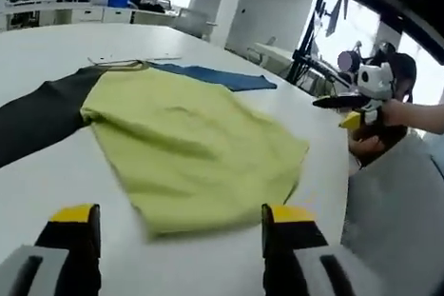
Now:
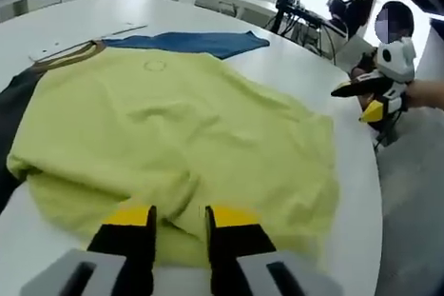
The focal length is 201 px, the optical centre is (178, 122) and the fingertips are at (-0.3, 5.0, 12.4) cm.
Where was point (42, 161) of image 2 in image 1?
[109, 114]
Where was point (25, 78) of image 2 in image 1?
[90, 71]
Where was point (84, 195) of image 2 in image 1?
[131, 139]
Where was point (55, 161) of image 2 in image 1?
[119, 115]
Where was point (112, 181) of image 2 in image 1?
[159, 132]
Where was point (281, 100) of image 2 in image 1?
[270, 121]
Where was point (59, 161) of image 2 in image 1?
[122, 116]
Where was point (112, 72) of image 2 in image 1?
[154, 83]
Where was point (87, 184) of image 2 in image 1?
[135, 133]
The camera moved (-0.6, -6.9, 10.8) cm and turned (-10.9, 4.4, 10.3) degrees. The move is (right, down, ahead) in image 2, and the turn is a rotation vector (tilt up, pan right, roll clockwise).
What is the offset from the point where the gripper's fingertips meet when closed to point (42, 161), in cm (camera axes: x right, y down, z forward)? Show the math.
In image 1: (109, 114)
Lens distortion: too large to triangulate
Estimated depth ~ 13.3 cm
Right of the camera ~ -11.0 cm
Down from the camera ~ 3.1 cm
From the fingertips = (right, down, depth) - fingertips = (-11.0, 3.1, 13.3) - (-0.3, 5.0, 12.4) = (-10.7, -1.9, 0.9) cm
Is that point where the fingertips would close? no
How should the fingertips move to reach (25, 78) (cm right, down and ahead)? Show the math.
In image 1: (90, 71)
Lens distortion: too large to triangulate
Estimated depth ~ 21.7 cm
Right of the camera ~ -21.6 cm
Down from the camera ~ -6.2 cm
From the fingertips = (right, down, depth) - fingertips = (-21.6, -6.2, 21.7) - (-0.3, 5.0, 12.4) = (-21.3, -11.2, 9.3) cm
Is that point where the fingertips would close? no
